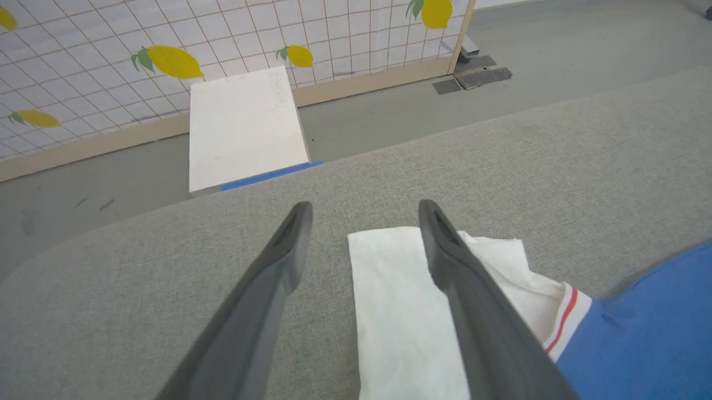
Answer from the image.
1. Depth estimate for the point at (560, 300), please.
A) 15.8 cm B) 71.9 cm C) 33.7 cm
A
